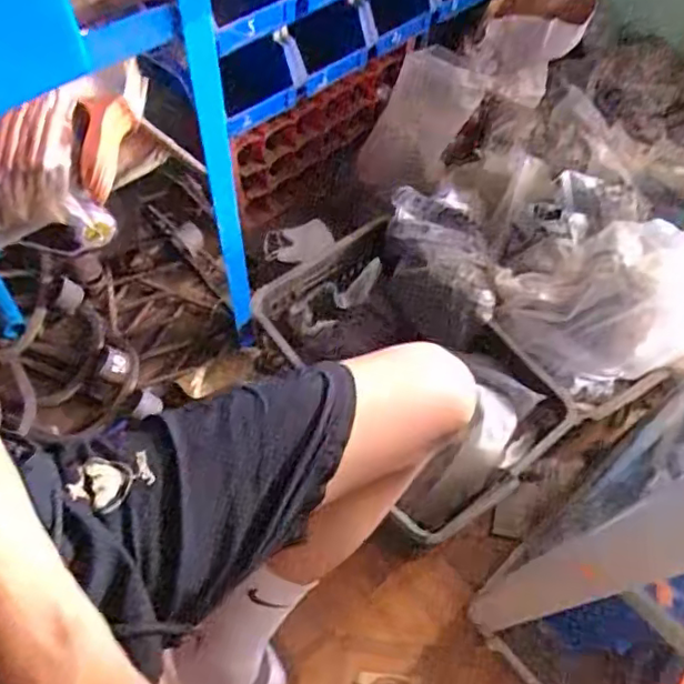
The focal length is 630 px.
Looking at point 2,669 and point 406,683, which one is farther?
point 406,683

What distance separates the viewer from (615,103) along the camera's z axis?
4.415 feet

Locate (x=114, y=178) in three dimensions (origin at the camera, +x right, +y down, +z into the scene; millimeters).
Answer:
(-256, -186, 690)

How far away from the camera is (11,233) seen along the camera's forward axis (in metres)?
0.620

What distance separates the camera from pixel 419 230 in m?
0.974

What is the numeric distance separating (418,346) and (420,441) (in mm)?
90

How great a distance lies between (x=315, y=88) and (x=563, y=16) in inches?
20.54

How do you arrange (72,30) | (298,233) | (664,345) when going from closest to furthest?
(72,30)
(664,345)
(298,233)

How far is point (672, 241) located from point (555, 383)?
243mm

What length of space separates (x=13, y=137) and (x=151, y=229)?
414 millimetres

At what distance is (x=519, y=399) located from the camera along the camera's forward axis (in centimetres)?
89.7

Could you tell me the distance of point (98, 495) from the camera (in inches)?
18.25

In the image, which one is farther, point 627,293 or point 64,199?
point 627,293

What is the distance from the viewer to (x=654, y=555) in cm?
43.6

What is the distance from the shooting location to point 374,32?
3.241 ft

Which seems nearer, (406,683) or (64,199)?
(64,199)

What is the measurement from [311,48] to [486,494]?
2.690 ft

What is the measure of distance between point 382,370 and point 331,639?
528 mm

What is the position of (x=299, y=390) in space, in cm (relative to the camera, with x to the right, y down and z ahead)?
(-3.7, 4.0, 54.6)

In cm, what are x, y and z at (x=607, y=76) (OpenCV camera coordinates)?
(56.1, -56.5, 129.5)

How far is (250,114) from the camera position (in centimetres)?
93.7

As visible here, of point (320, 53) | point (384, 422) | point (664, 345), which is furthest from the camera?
point (320, 53)

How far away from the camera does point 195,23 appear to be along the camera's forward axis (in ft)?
1.571
